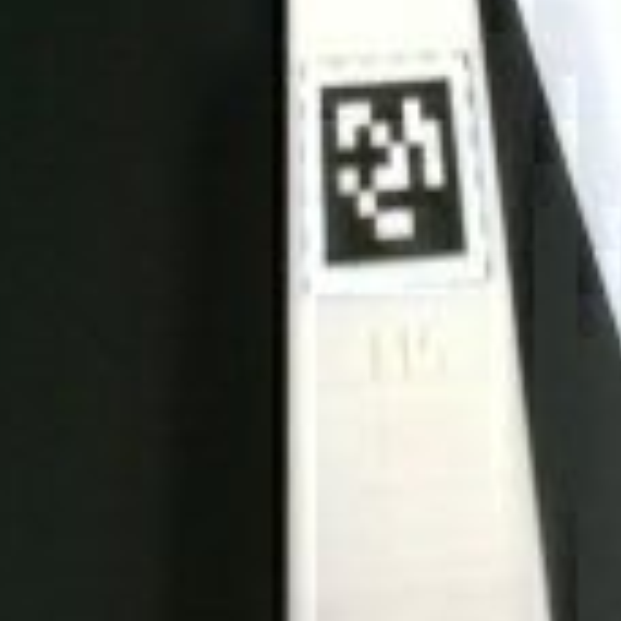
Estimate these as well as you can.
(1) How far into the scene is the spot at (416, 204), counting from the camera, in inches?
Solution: Close to 4.8 in.
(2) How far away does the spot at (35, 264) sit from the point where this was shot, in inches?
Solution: 6.3 in or so.
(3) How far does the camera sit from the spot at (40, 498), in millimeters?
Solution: Approximately 142 mm.
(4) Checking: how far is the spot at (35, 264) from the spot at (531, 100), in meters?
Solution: The distance is about 0.095 m.
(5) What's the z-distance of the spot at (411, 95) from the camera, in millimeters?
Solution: Looks like 129 mm.
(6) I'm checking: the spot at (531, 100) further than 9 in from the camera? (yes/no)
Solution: no
